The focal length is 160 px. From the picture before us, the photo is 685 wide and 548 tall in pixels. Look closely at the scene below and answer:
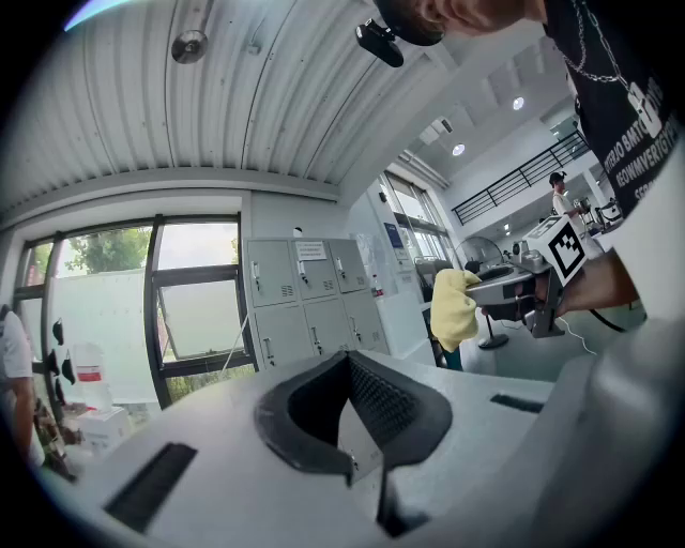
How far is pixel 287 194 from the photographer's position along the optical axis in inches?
70.77

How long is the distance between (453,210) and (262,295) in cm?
746.1

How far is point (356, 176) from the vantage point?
1.846m

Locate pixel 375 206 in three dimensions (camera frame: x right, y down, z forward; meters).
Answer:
(0.551, -1.141, 2.661)

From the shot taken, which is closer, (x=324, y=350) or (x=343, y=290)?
(x=324, y=350)

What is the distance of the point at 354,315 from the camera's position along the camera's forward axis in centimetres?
116.0

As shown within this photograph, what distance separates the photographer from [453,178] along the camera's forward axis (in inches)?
212.42

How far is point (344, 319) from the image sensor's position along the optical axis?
1.102 meters

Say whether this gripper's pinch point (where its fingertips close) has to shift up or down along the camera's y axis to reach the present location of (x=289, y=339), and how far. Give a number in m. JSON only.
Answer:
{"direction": "down", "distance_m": 0.342}

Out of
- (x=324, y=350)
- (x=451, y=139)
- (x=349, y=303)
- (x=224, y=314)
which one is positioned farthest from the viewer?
(x=451, y=139)

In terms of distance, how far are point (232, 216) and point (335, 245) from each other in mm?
1373

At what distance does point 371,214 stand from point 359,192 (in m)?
0.560

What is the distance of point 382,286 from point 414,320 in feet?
1.476

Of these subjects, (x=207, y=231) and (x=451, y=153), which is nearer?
(x=207, y=231)

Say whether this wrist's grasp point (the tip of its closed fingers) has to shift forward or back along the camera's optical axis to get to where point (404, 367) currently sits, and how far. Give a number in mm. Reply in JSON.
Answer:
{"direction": "back", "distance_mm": 29}

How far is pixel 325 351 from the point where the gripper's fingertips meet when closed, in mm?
963

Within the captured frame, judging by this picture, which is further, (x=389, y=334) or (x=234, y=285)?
(x=234, y=285)

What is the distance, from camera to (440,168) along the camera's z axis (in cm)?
529.3

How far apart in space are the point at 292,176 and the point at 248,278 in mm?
1533

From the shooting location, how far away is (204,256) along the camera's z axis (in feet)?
4.552

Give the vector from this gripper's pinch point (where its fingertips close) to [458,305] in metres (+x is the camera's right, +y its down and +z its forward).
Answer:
(0.126, -0.014, 0.053)

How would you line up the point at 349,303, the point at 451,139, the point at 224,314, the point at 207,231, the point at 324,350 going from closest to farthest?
the point at 324,350 → the point at 349,303 → the point at 224,314 → the point at 207,231 → the point at 451,139

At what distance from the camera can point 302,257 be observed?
1.105 meters

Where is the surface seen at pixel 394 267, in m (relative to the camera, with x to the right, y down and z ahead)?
(0.760, -0.069, 2.341)

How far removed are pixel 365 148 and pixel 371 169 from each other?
0.279m

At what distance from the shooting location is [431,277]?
245.2 cm

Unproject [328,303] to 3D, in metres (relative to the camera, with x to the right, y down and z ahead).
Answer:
(-0.104, 0.217, 1.084)
